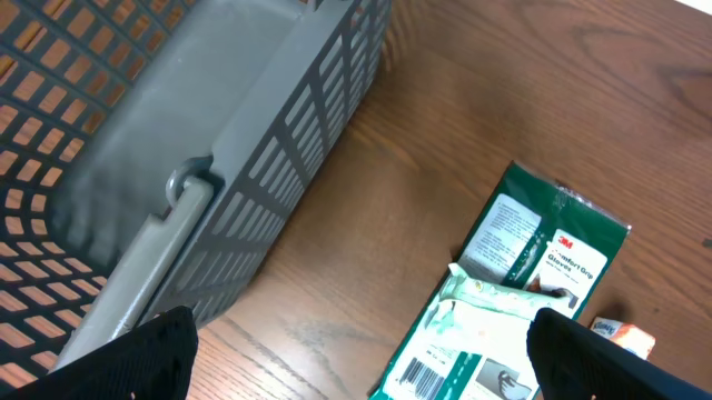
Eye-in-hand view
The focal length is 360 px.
How far is the spot at pixel (408, 213) from where the picture was taken?
40.2 centimetres

Could you estimate how far the spot at pixel (95, 345) is from the camera?
12.7 centimetres

What's the camera depth reading for the spot at pixel (536, 347)?
9.2 centimetres

So how far away from us is the spot at pixel (554, 189) in this picture?
39.6 centimetres

For this image, determine the depth of the spot at pixel (77, 42).
32.5 centimetres

Find the depth of the spot at pixel (663, 53).
43.5 centimetres

